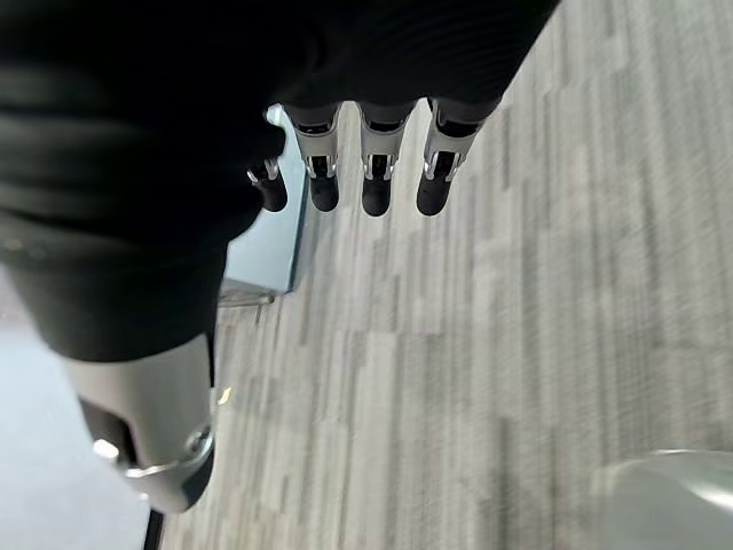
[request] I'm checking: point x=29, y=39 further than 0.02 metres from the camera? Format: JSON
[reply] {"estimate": true}
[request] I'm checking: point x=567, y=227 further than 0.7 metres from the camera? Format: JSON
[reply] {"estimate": false}
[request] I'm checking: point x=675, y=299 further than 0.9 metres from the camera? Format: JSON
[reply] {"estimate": false}
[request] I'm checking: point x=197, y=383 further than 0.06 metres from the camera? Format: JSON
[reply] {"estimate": true}
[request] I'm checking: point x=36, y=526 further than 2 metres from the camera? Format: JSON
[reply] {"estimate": false}
